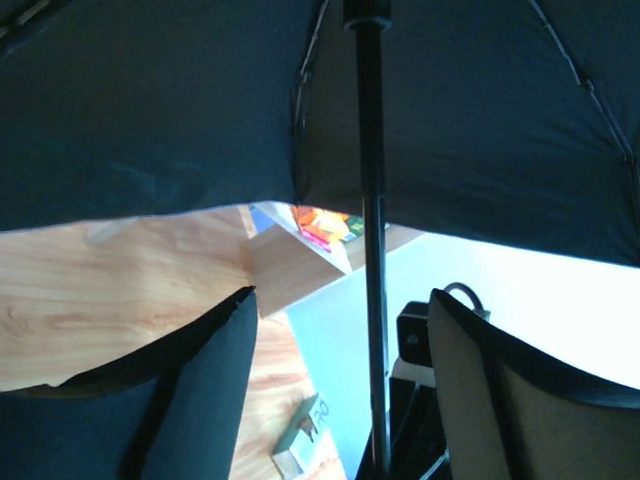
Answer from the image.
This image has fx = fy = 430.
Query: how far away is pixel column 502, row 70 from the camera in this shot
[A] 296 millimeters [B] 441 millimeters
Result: [A]
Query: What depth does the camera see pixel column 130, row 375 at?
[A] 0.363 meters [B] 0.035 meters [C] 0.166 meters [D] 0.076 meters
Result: [D]
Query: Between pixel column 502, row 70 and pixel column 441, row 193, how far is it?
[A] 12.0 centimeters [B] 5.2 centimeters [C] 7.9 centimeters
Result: [A]
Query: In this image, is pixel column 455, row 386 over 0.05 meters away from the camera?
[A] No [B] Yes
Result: [B]
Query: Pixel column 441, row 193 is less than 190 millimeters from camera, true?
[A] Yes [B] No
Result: [B]
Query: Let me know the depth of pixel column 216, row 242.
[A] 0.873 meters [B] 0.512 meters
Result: [A]
